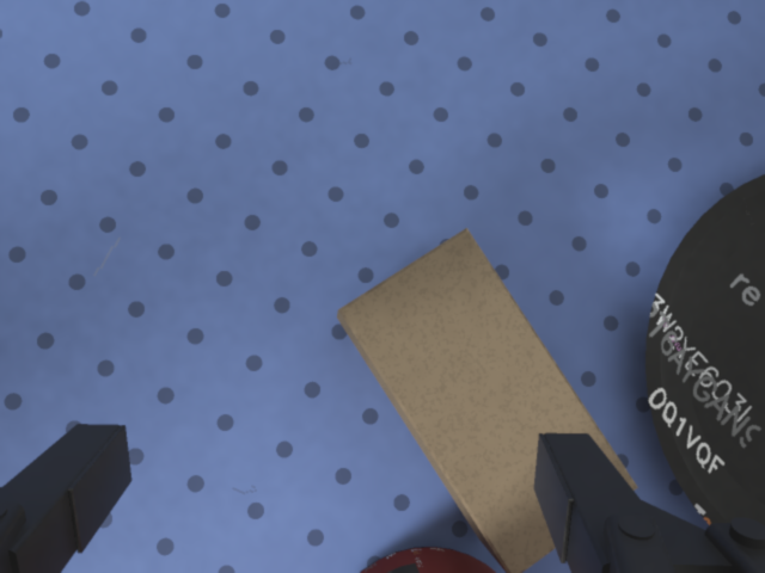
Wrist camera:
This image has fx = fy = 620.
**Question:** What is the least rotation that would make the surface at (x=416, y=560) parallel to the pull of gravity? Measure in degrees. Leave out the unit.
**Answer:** 0

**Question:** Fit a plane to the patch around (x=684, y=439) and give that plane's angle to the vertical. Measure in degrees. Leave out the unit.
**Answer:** 60

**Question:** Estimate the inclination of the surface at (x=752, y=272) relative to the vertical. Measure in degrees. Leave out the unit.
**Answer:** 90

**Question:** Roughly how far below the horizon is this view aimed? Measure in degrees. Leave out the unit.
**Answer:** 82

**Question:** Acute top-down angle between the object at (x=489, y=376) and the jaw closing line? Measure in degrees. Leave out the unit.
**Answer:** 56

